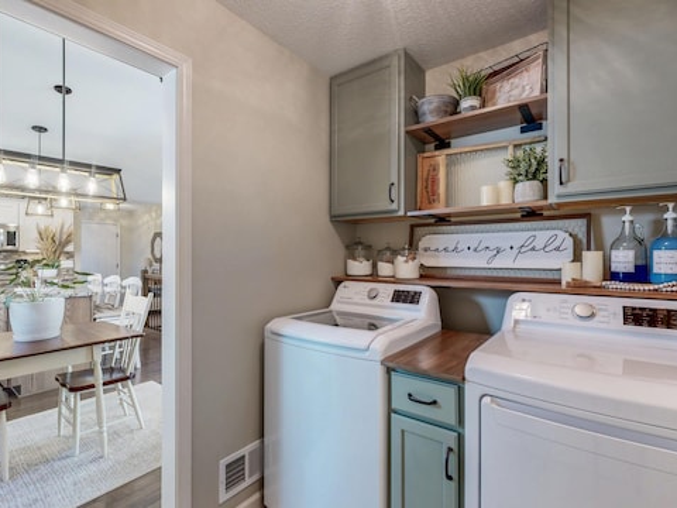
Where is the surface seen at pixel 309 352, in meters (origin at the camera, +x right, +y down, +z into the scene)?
(-0.12, 0.41, 1.41)

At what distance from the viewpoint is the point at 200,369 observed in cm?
142

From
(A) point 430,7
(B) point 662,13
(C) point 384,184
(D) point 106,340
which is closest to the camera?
(B) point 662,13

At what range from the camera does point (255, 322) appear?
164 centimetres

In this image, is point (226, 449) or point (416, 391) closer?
point (416, 391)

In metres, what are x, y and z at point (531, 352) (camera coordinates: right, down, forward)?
(0.65, 0.33, 1.10)

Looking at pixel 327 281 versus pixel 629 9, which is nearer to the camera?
pixel 629 9

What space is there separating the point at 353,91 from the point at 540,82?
952 millimetres

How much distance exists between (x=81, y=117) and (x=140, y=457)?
277 centimetres

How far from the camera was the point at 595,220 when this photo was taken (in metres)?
1.49

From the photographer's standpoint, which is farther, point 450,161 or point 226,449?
point 450,161

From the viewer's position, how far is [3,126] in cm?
317

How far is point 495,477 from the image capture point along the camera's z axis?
96 cm

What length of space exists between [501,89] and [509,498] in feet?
5.30

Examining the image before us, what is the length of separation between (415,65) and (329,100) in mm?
525

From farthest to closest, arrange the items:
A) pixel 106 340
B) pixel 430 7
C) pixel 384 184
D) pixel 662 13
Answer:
pixel 106 340 → pixel 384 184 → pixel 430 7 → pixel 662 13

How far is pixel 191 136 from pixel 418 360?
4.08 feet

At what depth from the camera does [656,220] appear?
1.35 m

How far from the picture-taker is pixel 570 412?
2.74ft

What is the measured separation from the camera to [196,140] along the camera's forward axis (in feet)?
4.55

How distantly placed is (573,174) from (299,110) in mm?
1343

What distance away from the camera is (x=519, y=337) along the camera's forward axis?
1.30 metres

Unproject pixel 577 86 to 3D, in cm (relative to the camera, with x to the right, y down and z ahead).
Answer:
(92, -64, 124)
